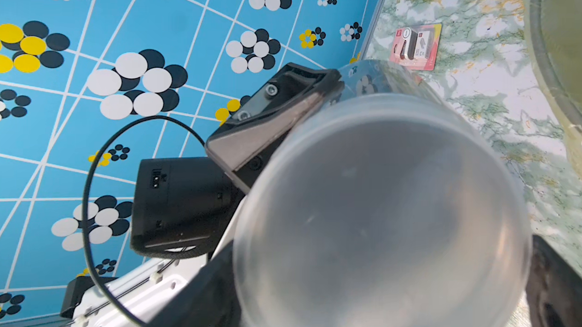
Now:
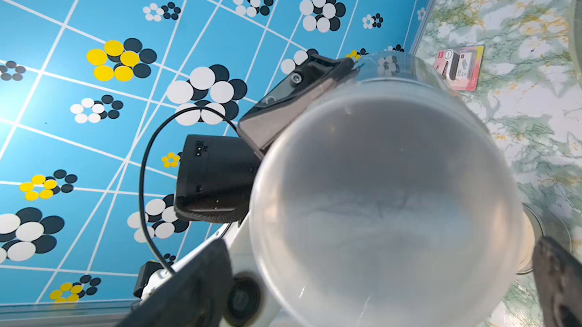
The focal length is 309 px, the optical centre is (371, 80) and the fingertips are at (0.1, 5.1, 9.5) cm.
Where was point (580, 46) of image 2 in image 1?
[536, 32]
